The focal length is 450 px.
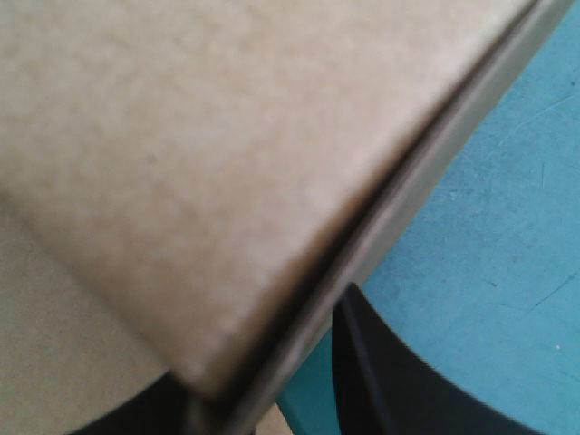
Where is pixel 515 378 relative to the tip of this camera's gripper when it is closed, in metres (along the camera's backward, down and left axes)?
(-0.088, 0.053, -0.104)

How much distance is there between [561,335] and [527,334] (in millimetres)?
15

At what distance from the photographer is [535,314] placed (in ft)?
0.716

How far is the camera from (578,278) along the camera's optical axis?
0.724 ft

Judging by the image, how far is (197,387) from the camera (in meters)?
0.073

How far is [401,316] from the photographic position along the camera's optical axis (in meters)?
0.221

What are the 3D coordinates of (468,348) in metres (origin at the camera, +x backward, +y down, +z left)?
(-0.216, 0.073, -0.086)

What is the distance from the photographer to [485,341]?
217 millimetres

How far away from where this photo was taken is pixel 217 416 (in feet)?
0.212

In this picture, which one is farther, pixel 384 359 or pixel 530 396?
pixel 530 396

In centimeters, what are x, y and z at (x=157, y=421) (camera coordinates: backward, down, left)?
(-6.2, 3.1, 1.8)

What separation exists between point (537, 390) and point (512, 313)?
35mm

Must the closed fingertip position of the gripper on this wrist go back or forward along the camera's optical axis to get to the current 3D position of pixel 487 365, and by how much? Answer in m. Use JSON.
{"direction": "forward", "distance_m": 0.091}

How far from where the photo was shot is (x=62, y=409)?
0.217 metres

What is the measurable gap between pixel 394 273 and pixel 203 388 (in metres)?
0.166

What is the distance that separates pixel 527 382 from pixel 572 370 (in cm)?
2.1

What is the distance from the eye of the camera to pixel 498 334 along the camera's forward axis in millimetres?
217

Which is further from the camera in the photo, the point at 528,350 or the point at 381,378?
the point at 528,350

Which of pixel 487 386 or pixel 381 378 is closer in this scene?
pixel 381 378

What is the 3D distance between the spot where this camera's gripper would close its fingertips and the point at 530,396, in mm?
151

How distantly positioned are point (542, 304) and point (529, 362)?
2.9 centimetres

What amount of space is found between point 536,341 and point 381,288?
0.076 meters

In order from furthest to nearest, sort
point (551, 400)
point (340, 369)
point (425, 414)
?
point (551, 400)
point (340, 369)
point (425, 414)

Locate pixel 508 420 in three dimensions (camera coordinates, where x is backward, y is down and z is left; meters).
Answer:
(-0.062, 0.031, -0.030)

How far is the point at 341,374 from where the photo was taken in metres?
0.100

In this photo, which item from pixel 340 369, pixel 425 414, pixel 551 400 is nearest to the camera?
pixel 425 414
